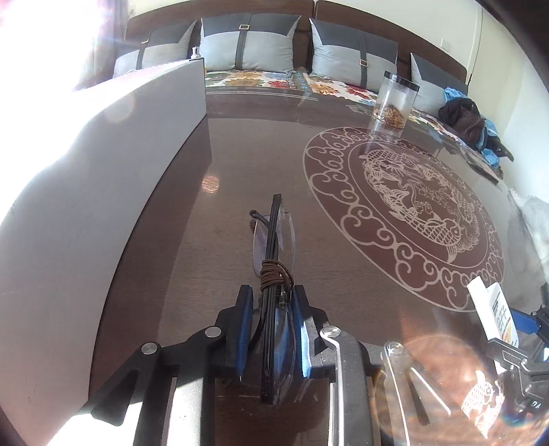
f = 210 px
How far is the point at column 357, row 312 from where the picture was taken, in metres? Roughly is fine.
0.13
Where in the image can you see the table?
column 240, row 171
